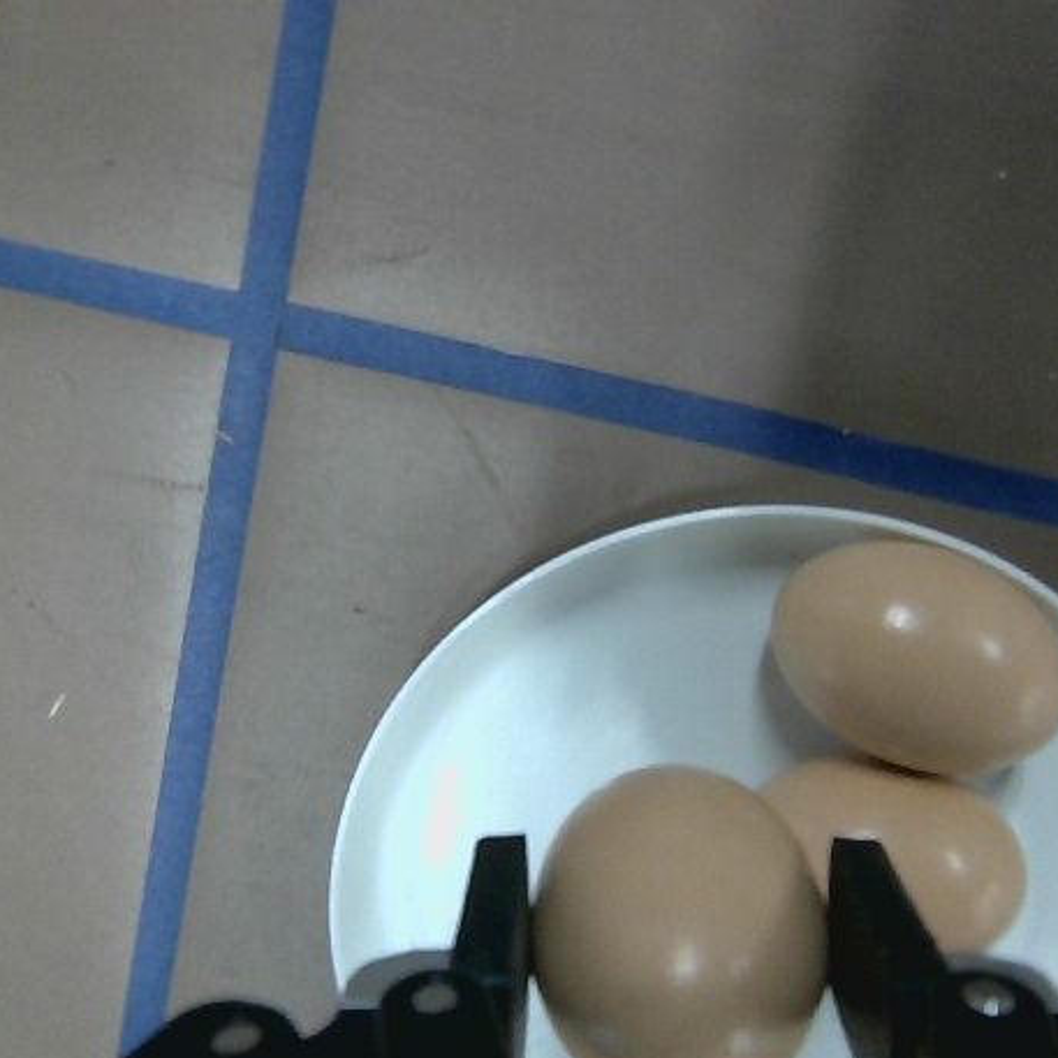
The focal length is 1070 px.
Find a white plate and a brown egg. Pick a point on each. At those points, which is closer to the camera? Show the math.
White plate: pixel (616, 660), depth ≈ 22.9 cm
Brown egg: pixel (954, 855), depth ≈ 20.7 cm
Comparison: 20.7 < 22.9
Answer: brown egg
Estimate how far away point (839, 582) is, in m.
0.20
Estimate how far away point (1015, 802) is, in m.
0.23
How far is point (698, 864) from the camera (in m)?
0.14
